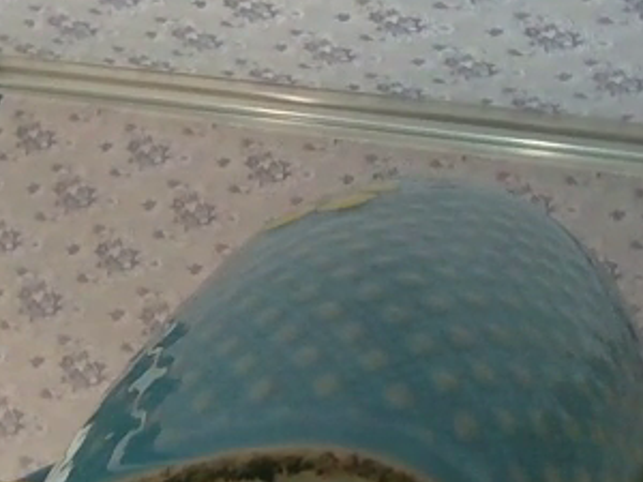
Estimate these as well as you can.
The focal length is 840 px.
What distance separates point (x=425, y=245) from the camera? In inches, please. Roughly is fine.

About 4 in.

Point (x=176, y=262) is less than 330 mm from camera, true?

No.

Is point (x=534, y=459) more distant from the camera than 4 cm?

Yes.

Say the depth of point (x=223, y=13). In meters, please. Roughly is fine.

About 0.75 m.

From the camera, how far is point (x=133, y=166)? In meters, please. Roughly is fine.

About 0.87 m.

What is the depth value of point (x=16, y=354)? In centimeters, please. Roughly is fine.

About 81 cm.

